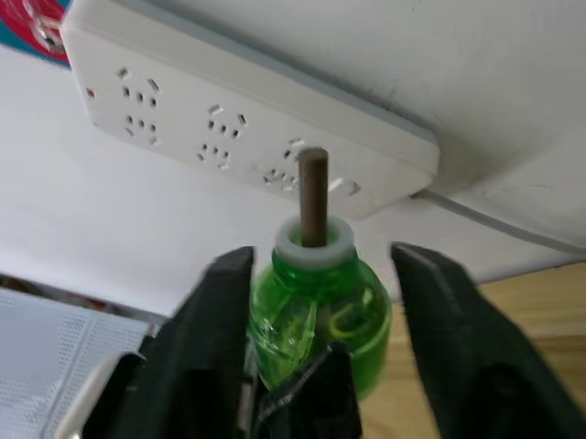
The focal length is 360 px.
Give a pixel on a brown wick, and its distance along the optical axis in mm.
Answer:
[314, 196], 88 mm

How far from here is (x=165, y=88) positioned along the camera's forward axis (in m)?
0.154

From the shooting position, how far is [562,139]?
177 millimetres

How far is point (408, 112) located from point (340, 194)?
0.062 metres

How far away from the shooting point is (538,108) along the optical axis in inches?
6.42

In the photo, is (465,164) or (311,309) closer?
(311,309)

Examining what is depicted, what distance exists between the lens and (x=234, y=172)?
0.699ft

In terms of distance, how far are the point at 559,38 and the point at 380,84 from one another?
0.069 metres

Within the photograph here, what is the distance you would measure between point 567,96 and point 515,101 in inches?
0.77

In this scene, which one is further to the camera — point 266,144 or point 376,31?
point 266,144

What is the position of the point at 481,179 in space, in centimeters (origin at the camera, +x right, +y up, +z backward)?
(11.5, 2.5, -22.0)

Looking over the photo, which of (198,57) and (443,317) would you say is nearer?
(443,317)

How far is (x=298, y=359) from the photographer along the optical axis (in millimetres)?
97

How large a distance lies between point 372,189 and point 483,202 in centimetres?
9.2

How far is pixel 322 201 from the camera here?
0.090m

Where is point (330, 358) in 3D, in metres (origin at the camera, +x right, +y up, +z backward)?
(0.008, -0.033, -0.085)

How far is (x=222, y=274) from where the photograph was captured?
81 mm

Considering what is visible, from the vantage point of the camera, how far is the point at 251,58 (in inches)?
5.96
